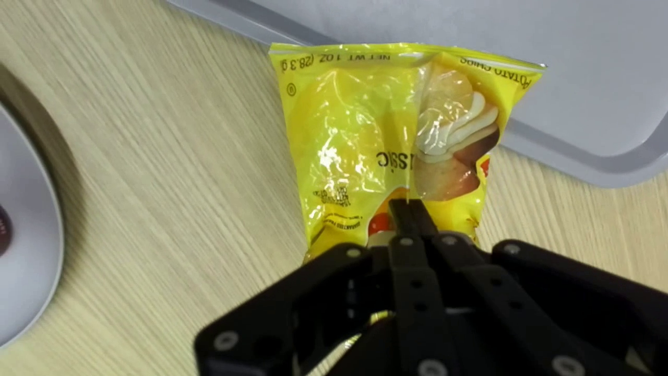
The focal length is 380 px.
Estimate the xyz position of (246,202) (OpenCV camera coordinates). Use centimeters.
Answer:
(-6.8, 1.4, 28.3)

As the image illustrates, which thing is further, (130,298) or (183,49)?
(130,298)

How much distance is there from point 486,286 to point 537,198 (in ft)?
0.796

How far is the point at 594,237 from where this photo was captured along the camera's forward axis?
1.051 feet

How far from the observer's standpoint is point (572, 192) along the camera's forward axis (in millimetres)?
304

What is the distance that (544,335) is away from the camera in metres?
0.077

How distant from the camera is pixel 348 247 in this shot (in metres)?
0.123

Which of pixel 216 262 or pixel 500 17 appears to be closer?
pixel 500 17

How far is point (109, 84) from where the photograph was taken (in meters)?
0.248

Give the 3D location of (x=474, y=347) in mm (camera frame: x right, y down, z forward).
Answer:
(30, 36, 83)

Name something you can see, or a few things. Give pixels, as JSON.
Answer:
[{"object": "bag", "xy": [345, 130]}]

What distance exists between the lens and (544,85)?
0.269 m

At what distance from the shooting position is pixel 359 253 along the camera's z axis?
0.119 m

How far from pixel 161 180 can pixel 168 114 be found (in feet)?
0.159

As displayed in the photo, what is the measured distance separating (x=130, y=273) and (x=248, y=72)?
0.181 m

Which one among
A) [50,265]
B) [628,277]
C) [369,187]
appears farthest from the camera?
[628,277]

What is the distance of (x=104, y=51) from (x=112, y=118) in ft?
0.139

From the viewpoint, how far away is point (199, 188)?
27.6cm
